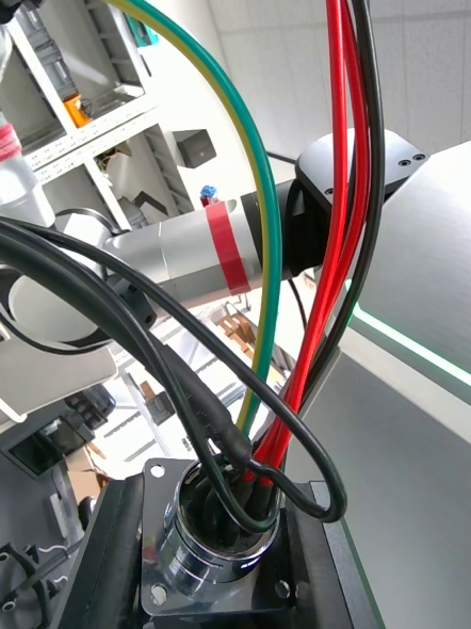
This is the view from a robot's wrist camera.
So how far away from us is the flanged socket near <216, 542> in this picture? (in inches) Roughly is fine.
Close to 3 in.
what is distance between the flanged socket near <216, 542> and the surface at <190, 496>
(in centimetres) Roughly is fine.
approx 1 cm
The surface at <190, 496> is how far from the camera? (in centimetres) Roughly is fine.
9 cm, roughly.
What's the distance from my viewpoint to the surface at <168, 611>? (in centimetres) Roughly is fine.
That's 8 cm.
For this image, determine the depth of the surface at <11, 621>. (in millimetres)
Approximately 1691 mm.
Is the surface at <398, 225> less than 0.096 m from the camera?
no
